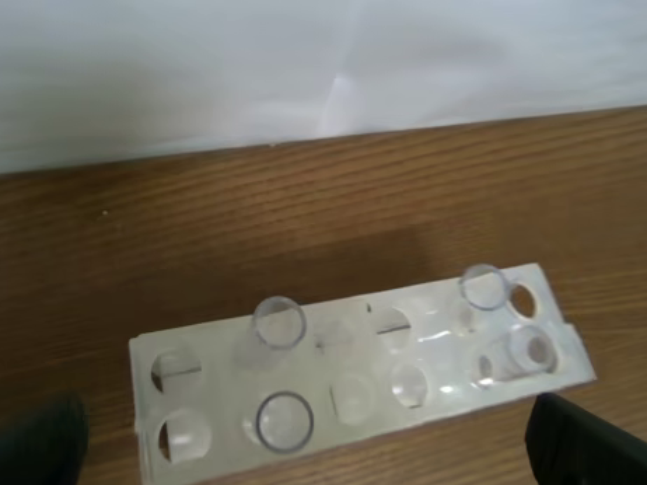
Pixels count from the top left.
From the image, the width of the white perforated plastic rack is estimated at 2.1 inches.
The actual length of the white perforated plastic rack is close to 7.0 inches.
